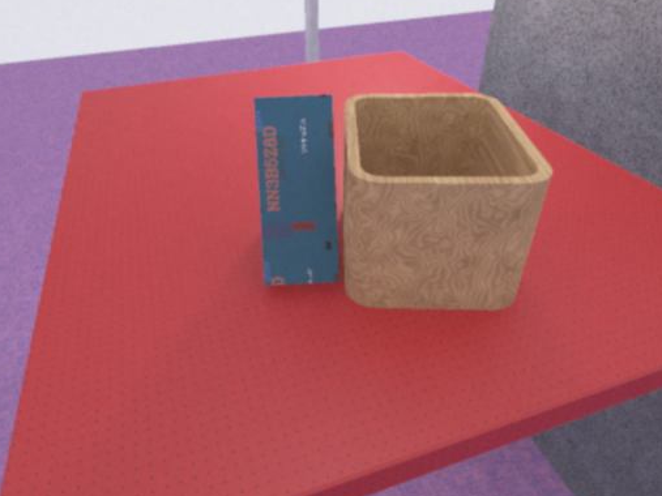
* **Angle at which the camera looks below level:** 38°
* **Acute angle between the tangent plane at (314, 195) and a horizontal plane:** 64°
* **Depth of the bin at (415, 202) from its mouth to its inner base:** 107mm
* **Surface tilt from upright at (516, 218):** 0°
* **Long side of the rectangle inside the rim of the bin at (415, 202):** 151mm
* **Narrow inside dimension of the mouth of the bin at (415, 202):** 122mm
